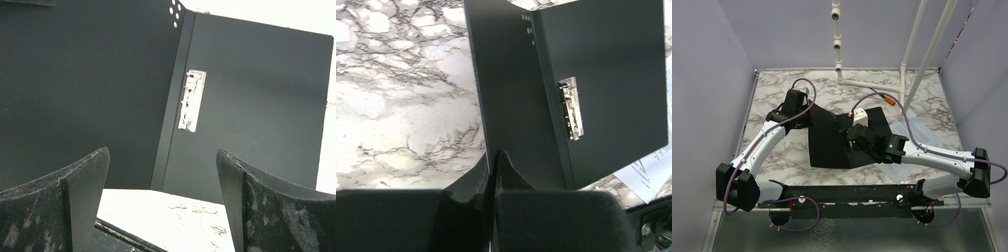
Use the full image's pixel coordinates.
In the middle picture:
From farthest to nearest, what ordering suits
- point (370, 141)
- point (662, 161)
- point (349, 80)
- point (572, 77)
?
point (662, 161) > point (572, 77) > point (370, 141) > point (349, 80)

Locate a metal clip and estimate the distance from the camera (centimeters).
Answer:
[570,107], 32.7 centimeters

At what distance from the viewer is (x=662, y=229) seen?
0.48 metres

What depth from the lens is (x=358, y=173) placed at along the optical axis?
253 millimetres

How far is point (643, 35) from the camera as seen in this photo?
1.138ft

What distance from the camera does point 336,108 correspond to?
23.1cm

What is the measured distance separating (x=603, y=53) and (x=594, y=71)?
33mm

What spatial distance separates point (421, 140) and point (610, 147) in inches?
12.71

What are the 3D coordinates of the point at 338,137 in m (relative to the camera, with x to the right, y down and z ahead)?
(-0.196, 0.011, 0.238)

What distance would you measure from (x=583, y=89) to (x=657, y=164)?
269 millimetres

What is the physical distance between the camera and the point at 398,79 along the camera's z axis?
244 millimetres

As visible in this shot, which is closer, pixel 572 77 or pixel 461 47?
pixel 461 47

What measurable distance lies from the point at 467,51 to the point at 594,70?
8.03 inches

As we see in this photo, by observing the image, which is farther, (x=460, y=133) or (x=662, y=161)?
(x=662, y=161)

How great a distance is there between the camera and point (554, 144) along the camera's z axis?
32.3cm

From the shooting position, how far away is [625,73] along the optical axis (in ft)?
1.16

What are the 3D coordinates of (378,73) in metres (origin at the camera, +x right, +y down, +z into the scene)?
(-0.147, -0.064, 0.236)

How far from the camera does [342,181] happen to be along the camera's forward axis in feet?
0.82
